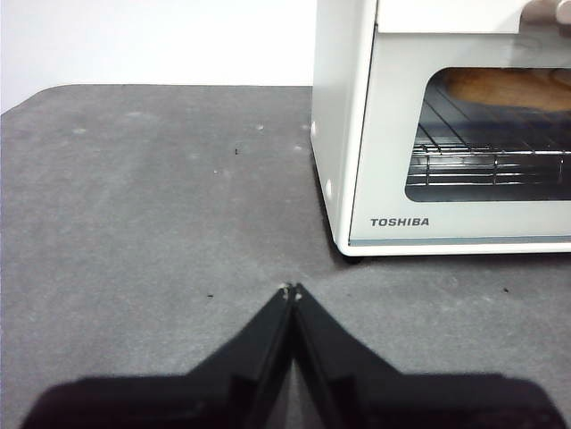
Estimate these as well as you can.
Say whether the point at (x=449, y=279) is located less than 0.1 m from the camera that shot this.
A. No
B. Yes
A
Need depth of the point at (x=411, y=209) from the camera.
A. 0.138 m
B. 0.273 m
B
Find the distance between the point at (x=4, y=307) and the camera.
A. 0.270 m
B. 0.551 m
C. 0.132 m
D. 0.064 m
A
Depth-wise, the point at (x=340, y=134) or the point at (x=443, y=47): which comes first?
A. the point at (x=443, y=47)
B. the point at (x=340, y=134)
A
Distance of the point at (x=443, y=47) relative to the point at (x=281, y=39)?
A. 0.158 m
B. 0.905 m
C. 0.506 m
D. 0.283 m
C
